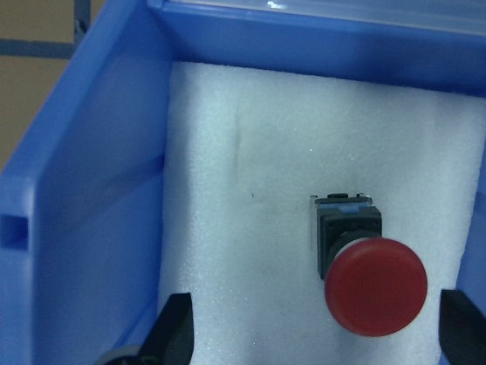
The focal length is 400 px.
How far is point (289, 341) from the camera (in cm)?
23.4
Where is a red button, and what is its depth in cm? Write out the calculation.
Location: (375, 290)
Opposite edges: (325, 286), (427, 286)
Size in pixels = 427 − 325 = 102 px
Physical size ≈ 3.7 cm
Distance from the camera = focal length × physical size ÷ size in pixels = 400 × 3.7 ÷ 102 = 14.5 cm
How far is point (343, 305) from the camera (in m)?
0.147
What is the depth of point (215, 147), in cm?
21.9
